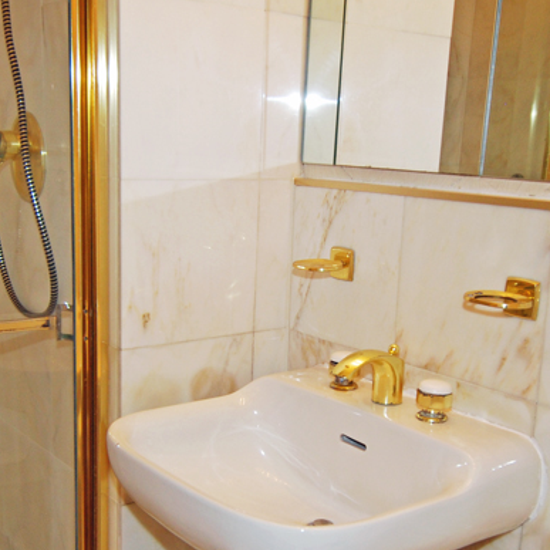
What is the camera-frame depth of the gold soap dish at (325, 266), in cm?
162.7
